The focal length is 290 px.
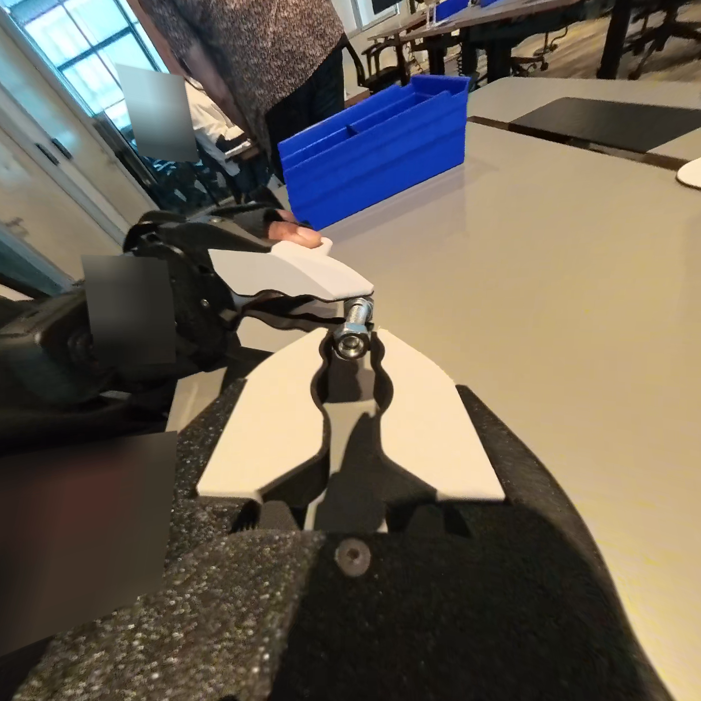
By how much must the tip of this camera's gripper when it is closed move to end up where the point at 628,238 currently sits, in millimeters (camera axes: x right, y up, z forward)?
(246, 88, 117)

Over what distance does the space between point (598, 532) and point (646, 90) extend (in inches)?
23.90

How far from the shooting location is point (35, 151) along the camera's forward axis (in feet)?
7.309

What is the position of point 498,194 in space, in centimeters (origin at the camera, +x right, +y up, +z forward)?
(19.0, 19.9, 37.6)

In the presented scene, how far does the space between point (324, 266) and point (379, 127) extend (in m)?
0.364

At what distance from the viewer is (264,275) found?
0.527ft

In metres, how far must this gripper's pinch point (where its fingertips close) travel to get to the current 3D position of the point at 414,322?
0.155

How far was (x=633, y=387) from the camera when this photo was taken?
18.4cm

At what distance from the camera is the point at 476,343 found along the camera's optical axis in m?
0.245

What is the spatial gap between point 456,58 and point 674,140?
5057mm

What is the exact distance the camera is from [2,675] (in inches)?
6.08

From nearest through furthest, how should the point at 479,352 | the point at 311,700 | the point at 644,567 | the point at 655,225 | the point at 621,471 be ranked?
the point at 311,700
the point at 644,567
the point at 621,471
the point at 479,352
the point at 655,225

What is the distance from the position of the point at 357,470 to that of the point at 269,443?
0.506 feet

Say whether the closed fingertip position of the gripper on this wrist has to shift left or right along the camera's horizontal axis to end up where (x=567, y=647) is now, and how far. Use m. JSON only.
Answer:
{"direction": "right", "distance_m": 0.030}

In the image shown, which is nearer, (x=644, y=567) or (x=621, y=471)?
(x=644, y=567)

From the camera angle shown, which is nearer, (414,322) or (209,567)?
(209,567)

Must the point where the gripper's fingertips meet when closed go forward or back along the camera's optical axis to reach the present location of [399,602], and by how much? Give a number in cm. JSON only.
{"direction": "back", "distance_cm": 10.0}

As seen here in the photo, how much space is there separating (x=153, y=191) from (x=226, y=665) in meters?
2.200

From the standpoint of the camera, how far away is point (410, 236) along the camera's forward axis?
384 millimetres

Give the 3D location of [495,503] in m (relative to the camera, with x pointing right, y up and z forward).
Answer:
(0.030, -0.031, 0.060)

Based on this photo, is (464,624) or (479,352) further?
(479,352)

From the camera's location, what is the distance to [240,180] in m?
1.994

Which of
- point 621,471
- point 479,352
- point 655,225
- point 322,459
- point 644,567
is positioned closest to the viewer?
point 322,459

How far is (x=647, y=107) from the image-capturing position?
1.263ft

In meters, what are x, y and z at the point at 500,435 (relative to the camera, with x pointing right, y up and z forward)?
(0.038, -0.022, 0.075)

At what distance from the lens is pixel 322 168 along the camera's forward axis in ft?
1.387

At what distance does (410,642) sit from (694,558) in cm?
18.1
